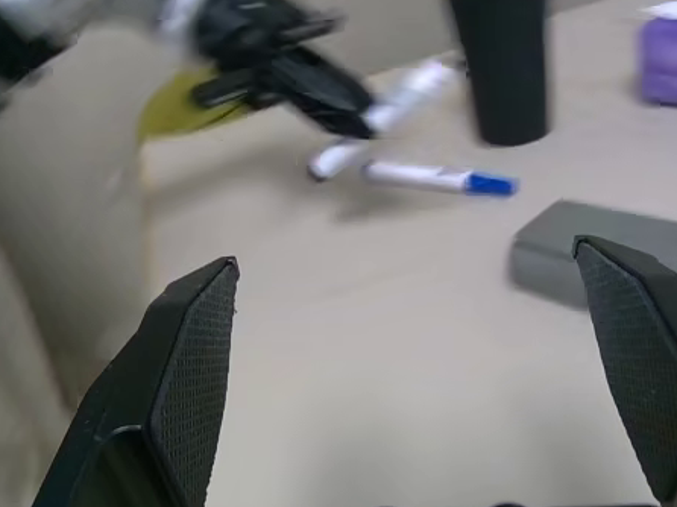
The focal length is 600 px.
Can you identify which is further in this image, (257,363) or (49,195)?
(49,195)

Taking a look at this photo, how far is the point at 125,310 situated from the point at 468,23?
107.8 centimetres

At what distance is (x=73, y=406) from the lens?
1335 millimetres

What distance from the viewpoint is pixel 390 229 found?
398 millimetres

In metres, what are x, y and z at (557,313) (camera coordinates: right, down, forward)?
(0.107, 0.029, 0.286)

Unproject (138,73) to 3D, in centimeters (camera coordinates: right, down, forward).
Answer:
(-37.5, -33.9, 112.5)

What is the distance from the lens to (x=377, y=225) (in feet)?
1.333

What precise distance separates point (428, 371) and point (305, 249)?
0.152 meters

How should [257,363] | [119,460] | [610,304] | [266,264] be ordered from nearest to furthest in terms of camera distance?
[119,460]
[610,304]
[257,363]
[266,264]

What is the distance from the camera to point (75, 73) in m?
1.093

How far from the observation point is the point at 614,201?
35.8cm

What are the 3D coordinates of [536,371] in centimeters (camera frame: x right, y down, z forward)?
(8.7, 5.1, 25.8)

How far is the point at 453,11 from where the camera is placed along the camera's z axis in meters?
0.432

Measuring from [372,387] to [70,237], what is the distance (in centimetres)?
108.9

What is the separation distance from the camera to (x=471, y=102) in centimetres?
47.2

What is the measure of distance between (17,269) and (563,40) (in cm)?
107.7

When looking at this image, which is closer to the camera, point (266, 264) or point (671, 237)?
point (671, 237)

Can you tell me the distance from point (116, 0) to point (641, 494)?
0.376 meters

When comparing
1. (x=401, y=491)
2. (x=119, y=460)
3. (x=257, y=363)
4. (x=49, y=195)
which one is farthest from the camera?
(x=49, y=195)

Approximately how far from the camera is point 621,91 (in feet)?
1.649

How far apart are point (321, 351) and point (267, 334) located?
1.49 inches

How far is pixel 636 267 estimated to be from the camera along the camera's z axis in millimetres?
105

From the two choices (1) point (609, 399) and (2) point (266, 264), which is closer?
(1) point (609, 399)
